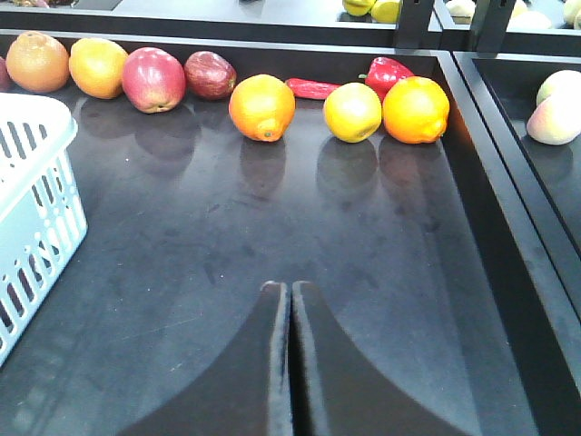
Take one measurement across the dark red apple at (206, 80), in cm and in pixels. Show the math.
Actual size ≈ 7.1 cm
Endpoints: (199, 95), (219, 55)
Apparent size = √((219 - 199)² + (95 - 55)²) = 45 px
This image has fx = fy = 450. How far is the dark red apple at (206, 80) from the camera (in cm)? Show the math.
Distance from the camera = focal length · actual size / apparent size = 450 · 7.1 / 45 = 71.0 cm
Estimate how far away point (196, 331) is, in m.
0.422
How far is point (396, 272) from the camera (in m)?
0.484
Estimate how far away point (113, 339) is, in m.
0.414
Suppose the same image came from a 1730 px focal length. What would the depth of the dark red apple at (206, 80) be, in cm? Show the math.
Distance from the camera = focal length · actual size / apparent size = 1730 · 7.1 / 45 = 273.0 cm
